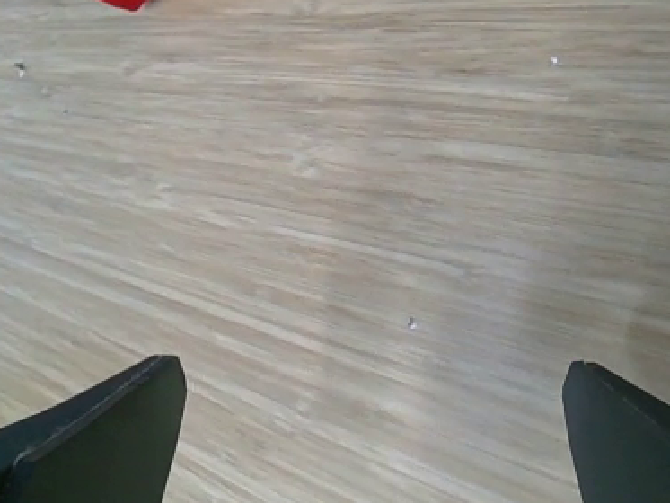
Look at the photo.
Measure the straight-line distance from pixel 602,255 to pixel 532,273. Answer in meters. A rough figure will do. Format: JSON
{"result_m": 0.02}
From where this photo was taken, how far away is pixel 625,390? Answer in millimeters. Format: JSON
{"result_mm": 118}
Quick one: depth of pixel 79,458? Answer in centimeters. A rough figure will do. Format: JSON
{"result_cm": 10}
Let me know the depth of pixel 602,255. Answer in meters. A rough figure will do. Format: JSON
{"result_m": 0.17}
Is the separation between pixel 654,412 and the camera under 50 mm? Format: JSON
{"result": false}
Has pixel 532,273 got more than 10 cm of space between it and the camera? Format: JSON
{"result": true}
